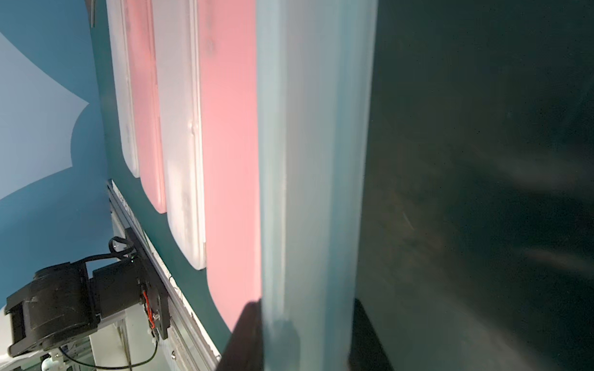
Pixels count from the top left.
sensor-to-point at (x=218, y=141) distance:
17.6 centimetres
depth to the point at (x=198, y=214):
22.6 centimetres
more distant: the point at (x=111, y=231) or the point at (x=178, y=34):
The point at (x=111, y=231)
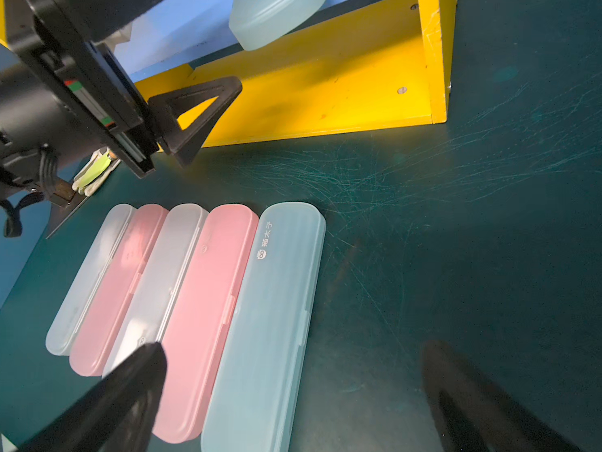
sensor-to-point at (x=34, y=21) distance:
11.7 centimetres
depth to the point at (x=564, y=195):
20.6 centimetres
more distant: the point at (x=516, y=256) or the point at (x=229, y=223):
The point at (x=229, y=223)
